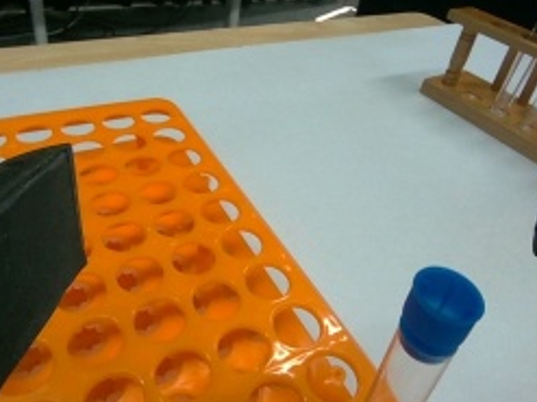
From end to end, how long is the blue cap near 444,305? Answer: 0.9 inches.
